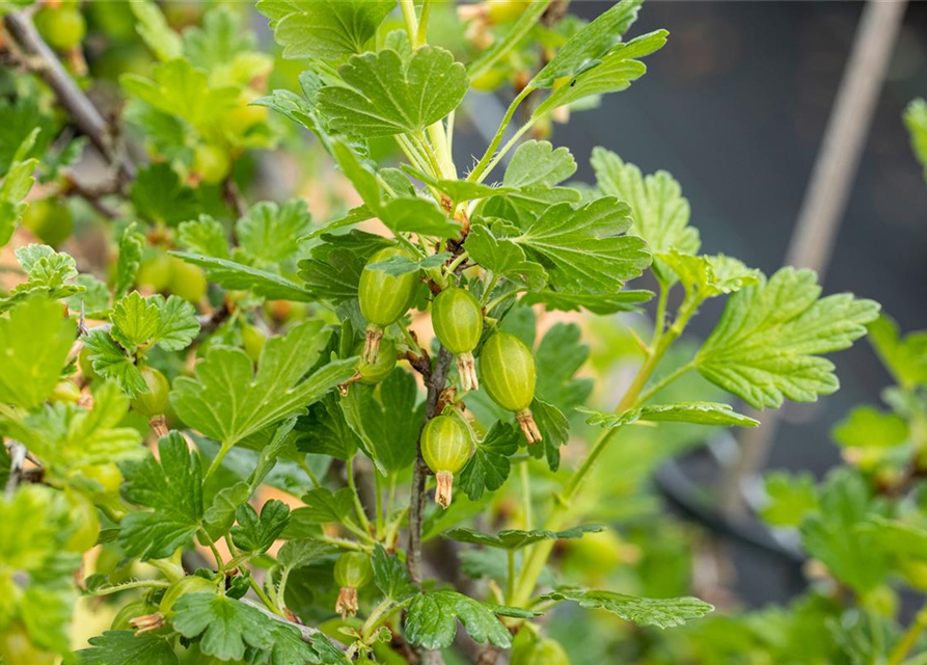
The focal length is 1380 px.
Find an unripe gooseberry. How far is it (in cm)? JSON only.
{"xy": [383, 298], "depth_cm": 25.3}
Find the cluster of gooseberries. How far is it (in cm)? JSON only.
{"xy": [458, 340], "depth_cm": 25.2}
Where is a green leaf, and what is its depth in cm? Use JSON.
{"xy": [257, 392], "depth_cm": 25.6}
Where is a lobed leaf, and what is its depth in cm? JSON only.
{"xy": [783, 339], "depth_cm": 30.9}
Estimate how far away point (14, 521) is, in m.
0.22
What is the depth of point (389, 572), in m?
0.27
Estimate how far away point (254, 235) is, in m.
0.34
